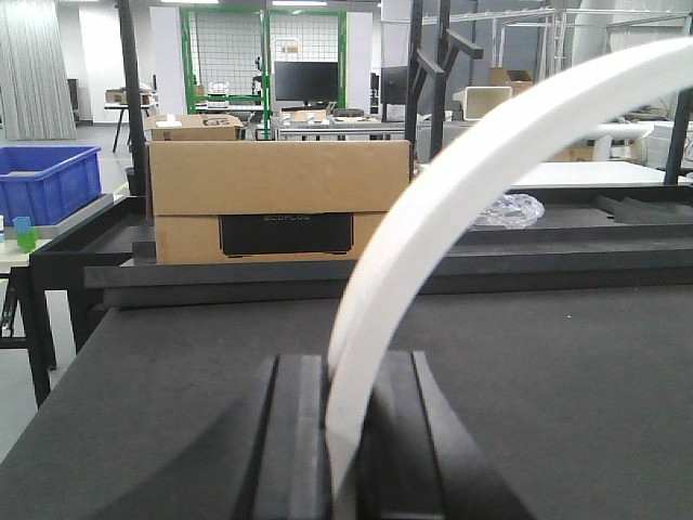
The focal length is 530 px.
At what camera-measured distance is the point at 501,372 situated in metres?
0.718

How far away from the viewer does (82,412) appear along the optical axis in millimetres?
677

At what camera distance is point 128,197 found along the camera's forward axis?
169.1cm

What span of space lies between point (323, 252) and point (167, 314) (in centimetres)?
30.2

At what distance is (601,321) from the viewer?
866mm

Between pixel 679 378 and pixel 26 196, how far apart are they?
4.729ft

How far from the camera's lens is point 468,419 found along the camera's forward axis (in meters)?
0.619

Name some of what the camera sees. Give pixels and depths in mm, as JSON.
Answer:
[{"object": "cardboard box", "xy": [280, 202], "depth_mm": 976}, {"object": "PVC pipe", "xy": [465, 172], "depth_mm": 79}, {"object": "blue bin", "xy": [49, 179], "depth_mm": 1423}]

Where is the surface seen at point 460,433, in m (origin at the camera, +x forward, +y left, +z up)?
(0.083, -0.020, -0.030)

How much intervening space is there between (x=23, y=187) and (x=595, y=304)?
1338mm

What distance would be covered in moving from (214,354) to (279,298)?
21.9 centimetres

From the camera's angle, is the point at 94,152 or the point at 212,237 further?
the point at 94,152

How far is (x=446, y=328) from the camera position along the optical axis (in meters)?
0.829

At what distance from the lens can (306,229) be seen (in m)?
1.000

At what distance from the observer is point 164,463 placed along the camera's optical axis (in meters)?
0.589

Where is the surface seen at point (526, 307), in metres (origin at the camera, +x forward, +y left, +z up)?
(0.904, -0.325, -0.119)

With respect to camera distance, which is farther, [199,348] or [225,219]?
[225,219]
